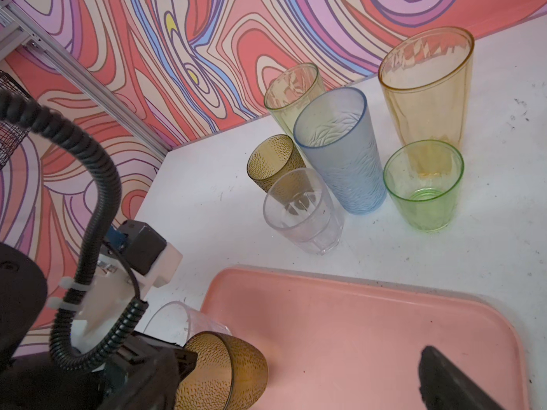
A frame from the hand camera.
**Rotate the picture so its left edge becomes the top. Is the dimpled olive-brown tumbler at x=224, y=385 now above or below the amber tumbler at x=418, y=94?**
above

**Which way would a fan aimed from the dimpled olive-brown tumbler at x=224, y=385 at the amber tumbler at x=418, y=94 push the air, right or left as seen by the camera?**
right

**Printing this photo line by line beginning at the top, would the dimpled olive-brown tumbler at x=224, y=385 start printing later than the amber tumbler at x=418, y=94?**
yes

